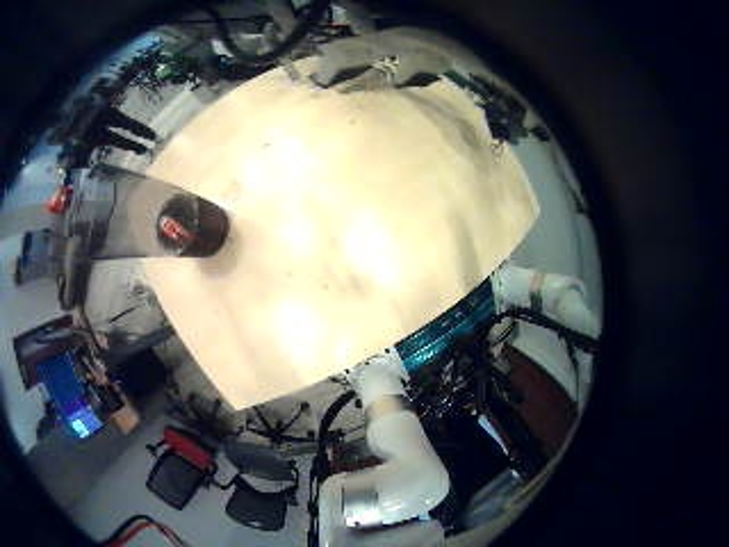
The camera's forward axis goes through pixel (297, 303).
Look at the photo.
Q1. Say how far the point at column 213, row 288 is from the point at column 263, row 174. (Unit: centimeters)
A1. Looks like 26.0 cm.

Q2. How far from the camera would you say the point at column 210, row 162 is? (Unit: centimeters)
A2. That's 28.7 cm.

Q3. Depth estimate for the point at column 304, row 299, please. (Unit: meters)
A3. Somewhere near 0.324 m.

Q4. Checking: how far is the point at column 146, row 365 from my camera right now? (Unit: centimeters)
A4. Approximately 135.2 cm.

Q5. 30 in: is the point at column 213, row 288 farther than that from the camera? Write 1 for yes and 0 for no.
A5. 0

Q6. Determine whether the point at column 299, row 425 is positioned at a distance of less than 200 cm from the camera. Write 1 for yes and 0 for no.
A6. 1

